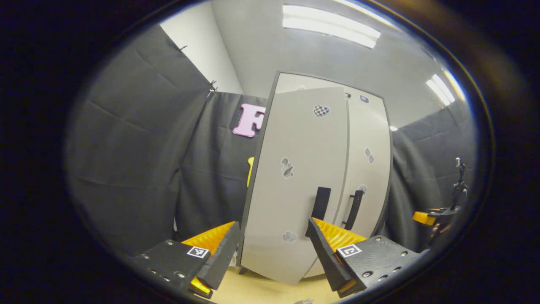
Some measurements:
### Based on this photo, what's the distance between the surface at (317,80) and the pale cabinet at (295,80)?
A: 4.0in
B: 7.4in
A

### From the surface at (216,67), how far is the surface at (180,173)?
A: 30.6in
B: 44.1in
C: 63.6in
C

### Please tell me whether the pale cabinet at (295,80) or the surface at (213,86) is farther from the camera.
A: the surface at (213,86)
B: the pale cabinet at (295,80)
A

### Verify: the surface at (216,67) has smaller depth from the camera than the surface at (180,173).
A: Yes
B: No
B

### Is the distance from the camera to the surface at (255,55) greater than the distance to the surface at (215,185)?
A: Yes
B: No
A

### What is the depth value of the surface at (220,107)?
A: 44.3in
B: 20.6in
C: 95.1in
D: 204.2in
A

